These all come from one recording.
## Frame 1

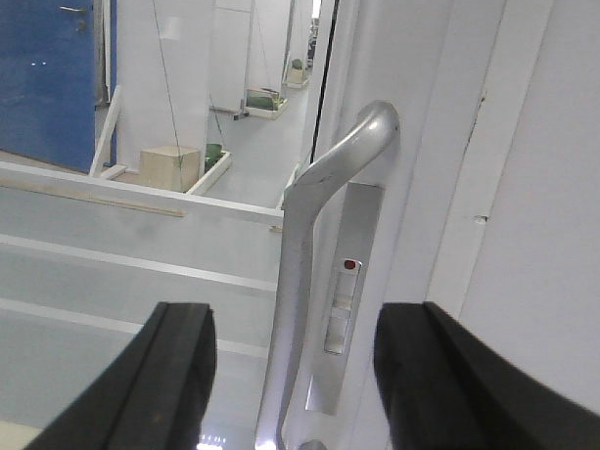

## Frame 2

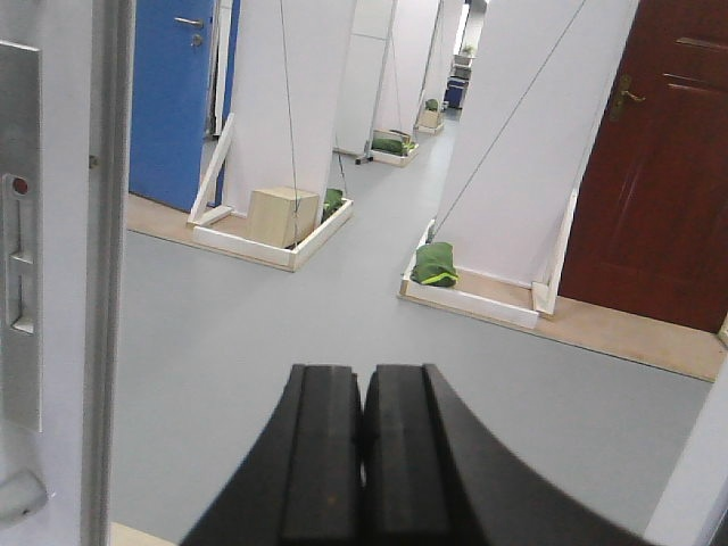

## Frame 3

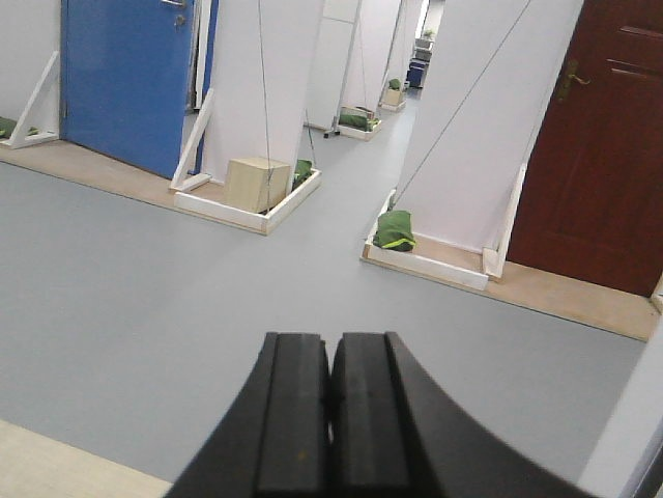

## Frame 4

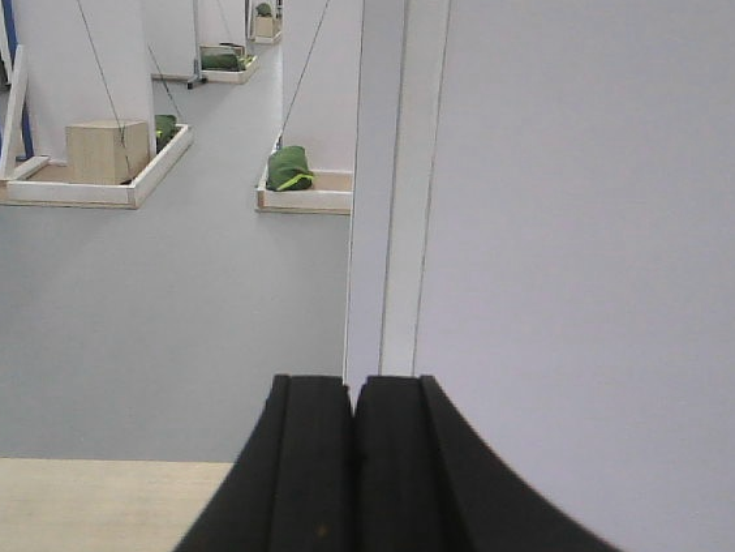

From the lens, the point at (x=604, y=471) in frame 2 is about 173.5 cm away.
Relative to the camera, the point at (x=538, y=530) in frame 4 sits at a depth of 7.4 cm.
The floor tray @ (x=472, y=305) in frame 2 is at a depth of 259.0 cm.
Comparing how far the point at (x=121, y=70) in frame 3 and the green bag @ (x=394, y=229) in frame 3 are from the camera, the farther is the point at (x=121, y=70) in frame 3.
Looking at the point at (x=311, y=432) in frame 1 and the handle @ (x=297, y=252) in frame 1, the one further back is the point at (x=311, y=432) in frame 1.
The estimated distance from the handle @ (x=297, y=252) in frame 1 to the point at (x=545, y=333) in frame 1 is 22.0 cm.
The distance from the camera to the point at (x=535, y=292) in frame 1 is 38.5 cm.
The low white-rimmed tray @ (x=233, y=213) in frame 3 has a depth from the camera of 272.4 cm.
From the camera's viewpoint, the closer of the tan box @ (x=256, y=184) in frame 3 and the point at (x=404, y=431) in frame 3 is the point at (x=404, y=431) in frame 3.
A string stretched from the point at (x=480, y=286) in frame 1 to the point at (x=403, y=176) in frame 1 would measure 11.2 cm.
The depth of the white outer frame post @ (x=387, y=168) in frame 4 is 50.9 cm.
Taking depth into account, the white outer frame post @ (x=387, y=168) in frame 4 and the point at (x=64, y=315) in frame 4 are 177.5 cm apart.
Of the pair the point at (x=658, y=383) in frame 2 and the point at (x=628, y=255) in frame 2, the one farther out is the point at (x=628, y=255) in frame 2.
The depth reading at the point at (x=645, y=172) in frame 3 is 271.9 cm.
